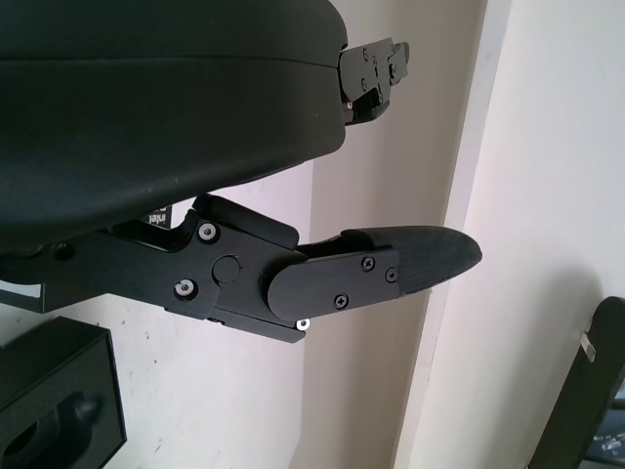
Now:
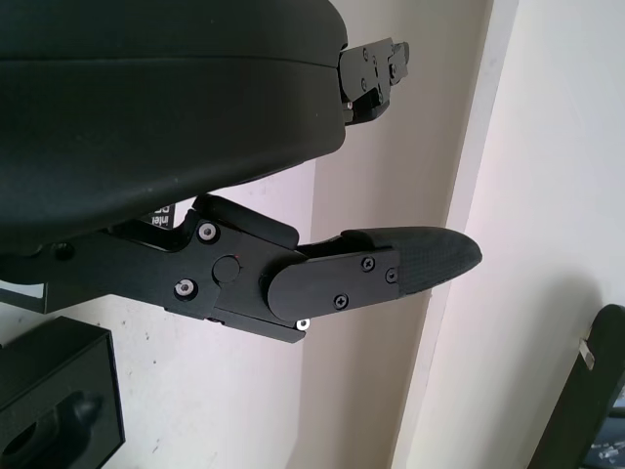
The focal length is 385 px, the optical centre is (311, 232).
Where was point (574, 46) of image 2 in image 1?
[571, 38]
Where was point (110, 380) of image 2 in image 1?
[111, 379]
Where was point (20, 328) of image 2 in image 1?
[18, 329]
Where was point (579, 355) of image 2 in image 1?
[580, 347]
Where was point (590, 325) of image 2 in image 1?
[590, 318]
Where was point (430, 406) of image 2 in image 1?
[432, 402]
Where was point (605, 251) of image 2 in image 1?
[605, 243]
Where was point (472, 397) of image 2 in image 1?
[474, 391]
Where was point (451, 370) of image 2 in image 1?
[453, 365]
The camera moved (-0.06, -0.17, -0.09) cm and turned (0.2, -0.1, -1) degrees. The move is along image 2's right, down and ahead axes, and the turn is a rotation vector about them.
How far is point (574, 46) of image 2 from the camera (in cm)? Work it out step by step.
Match in image 1: (571, 38)
Lens distortion: small
Corrected for the turn = (571, 38) rotated by (-0.2, 0.1, 1) degrees = (575, 44)
Shift in y = 44 - 46 = -2 px, too small to triangulate
Depth by eye ≈ 51.5 cm
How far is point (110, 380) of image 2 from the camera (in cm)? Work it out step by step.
Match in image 1: (111, 379)
Lens distortion: small
Corrected for the turn = (111, 379) rotated by (-0.2, 0.1, 1) degrees = (109, 377)
Shift in y = 377 - 380 = -3 px, too small to triangulate
Depth by eye ≈ 20.1 cm
